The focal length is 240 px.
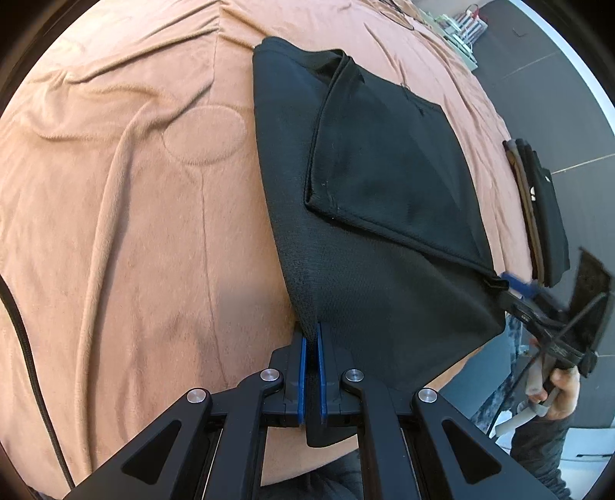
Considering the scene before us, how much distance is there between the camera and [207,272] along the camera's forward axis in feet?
0.406

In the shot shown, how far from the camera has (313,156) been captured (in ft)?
0.484

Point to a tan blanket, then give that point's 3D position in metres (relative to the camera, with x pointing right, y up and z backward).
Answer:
[115, 231], at (-0.109, 0.019, -0.101)

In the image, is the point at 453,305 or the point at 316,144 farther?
the point at 453,305

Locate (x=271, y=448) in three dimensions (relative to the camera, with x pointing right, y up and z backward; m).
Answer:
(-0.024, -0.122, -0.121)

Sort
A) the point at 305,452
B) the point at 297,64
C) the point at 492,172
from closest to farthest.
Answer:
the point at 305,452 < the point at 297,64 < the point at 492,172

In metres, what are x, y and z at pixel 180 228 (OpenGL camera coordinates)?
(-0.073, 0.021, -0.120)

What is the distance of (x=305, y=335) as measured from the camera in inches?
4.43

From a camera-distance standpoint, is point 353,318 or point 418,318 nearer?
point 353,318

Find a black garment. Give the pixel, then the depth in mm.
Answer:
[369,200], 164 mm

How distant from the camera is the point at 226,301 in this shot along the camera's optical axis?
126mm

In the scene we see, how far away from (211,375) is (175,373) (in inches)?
0.83

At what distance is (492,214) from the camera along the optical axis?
0.283 metres

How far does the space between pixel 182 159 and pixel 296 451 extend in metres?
0.210

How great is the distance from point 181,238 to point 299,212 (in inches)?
2.79

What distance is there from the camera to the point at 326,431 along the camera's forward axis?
0.379ft

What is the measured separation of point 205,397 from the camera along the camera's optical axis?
60 mm

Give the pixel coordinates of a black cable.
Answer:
[20,328]

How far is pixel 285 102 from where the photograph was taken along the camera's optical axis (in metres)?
0.150

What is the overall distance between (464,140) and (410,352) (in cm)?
35.4
